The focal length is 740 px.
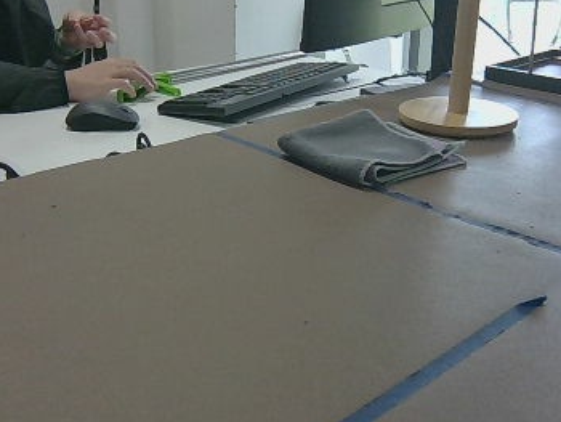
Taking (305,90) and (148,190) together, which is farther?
(305,90)

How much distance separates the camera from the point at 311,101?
1.29 meters

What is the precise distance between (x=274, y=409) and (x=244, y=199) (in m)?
0.26

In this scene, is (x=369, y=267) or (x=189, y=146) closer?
(x=369, y=267)

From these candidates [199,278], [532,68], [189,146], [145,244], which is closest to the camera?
[199,278]

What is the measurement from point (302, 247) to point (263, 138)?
24.9cm

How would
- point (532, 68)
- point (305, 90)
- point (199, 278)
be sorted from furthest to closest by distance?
point (305, 90)
point (532, 68)
point (199, 278)

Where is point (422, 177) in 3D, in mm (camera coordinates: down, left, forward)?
(-29, -121, 632)

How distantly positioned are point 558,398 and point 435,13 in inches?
35.43

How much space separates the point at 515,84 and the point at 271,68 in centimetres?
69.6

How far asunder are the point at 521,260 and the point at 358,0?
64.7cm

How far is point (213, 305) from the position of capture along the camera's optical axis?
427mm

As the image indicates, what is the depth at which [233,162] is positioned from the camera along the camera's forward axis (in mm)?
660

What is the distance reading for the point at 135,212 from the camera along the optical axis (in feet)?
1.81

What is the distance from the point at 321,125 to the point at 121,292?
31.0 centimetres

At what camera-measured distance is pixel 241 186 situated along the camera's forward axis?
60.4 cm

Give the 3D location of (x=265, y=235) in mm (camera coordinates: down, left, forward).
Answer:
(17, 11, 518)

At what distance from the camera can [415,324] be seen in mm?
409

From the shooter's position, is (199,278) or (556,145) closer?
(199,278)

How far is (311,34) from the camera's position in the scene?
3.211 ft

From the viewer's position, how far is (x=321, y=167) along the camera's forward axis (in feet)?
2.08

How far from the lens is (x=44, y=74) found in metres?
1.23

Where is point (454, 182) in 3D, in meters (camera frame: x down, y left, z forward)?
(-0.024, -0.147, 0.625)
